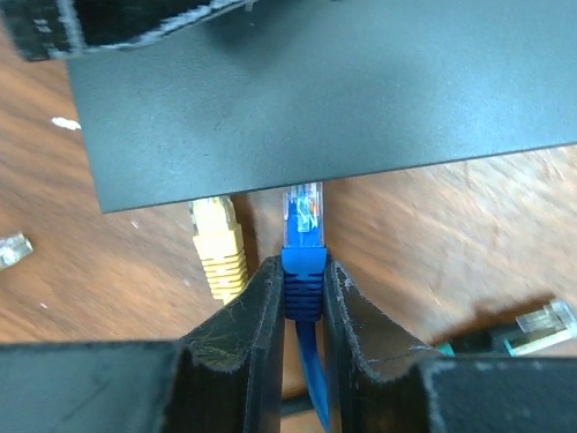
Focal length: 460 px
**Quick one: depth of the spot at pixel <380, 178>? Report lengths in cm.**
14.3 centimetres.

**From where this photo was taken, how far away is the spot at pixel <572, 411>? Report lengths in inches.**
1.2 inches.

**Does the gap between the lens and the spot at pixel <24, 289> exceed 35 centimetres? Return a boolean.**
False

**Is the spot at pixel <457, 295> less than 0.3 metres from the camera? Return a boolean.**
True

